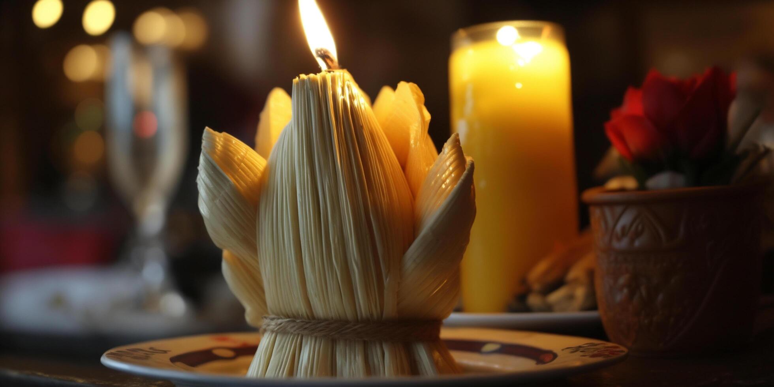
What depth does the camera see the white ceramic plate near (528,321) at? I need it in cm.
Around 46.8cm
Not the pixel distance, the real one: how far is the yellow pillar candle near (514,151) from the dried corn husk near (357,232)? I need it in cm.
Around 19.6cm
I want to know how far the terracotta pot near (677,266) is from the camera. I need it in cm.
Around 44.0cm
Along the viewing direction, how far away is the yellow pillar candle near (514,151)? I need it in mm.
Around 543mm
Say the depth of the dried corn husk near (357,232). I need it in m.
Around 0.366m
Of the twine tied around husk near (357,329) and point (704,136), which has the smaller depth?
The twine tied around husk near (357,329)
